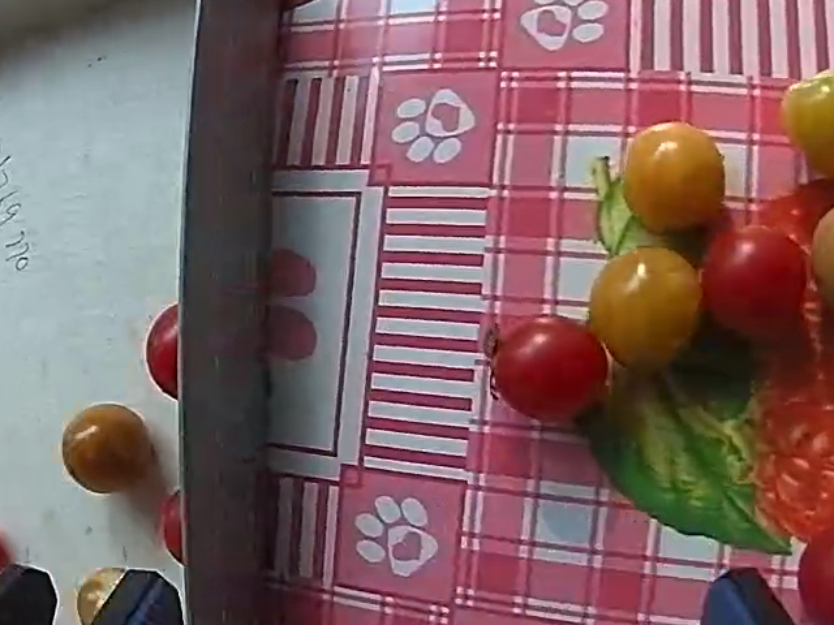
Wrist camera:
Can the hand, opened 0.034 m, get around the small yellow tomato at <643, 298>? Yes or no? yes
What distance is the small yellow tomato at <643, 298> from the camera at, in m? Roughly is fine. 0.14 m
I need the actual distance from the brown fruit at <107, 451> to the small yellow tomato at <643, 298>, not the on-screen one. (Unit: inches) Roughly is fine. 5 in
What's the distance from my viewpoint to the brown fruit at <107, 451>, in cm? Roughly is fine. 18 cm
